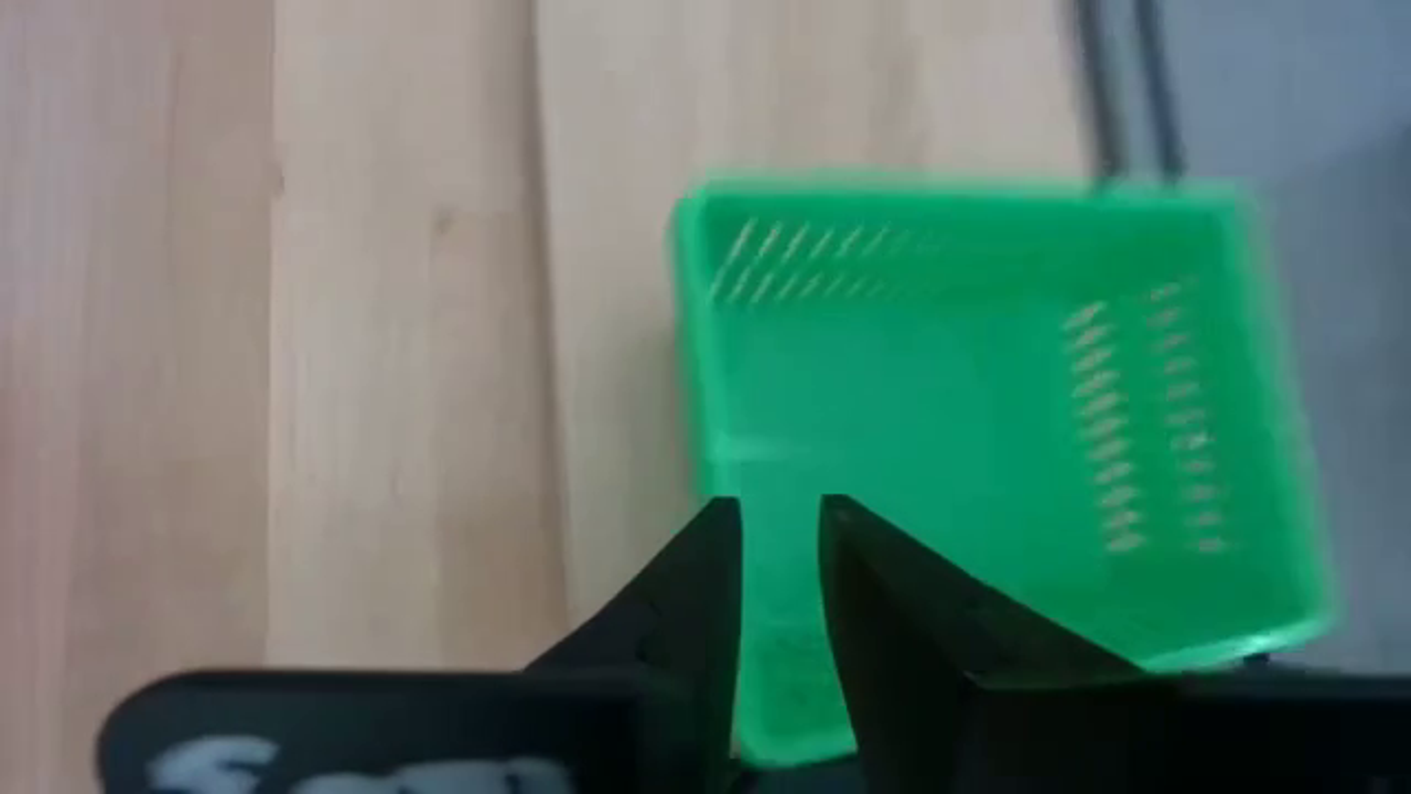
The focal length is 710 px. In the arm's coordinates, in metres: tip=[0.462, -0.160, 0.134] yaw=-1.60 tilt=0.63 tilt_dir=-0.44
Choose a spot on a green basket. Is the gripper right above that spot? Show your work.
Green basket: at (982, 356)
Going straight down, the gripper lands at: (632, 541)
Gap right in the picture ~ 0.098 m
Gap up in the picture ~ 0.055 m
Picture right, in the arm's axes = (cos(yaw), sin(yaw)) = (cos(-1.60), sin(-1.60)) = (-0.029, -1.000)
Picture up, in the arm's axes = (-sin(yaw), cos(yaw)) = (1.000, -0.029)
Move = gap right * picture right + gap up * picture up = 0.098 * (-0.029, -1.000) + 0.055 * (1.000, -0.029) = (0.052, -0.100) m
Goal = tip + move = (0.462, -0.160) + (0.052, -0.100) = (0.514, -0.260) m
Length of the move = sqrt(0.052**2 + (-0.100)**2) = 0.113 m
Lined up (within 0.02 m)? 0.113 >= 0.02, so no
